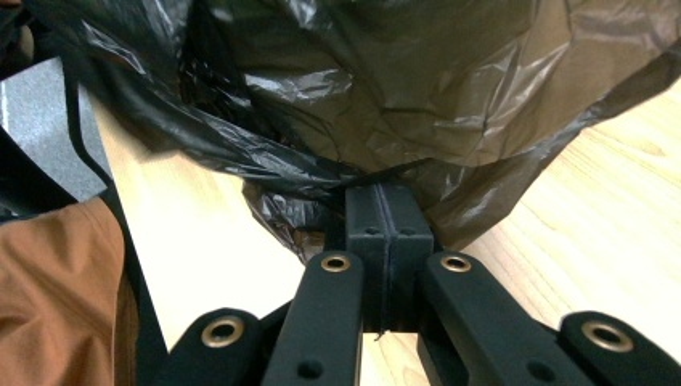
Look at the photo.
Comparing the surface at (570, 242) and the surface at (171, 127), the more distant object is the surface at (570, 242).
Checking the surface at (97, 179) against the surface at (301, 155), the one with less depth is the surface at (301, 155).
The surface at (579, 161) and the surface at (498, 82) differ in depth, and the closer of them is the surface at (498, 82).
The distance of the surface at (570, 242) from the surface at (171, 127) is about 9.2 in.
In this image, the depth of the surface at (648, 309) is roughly 7.6 in.
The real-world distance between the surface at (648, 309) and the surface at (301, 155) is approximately 8.6 in.
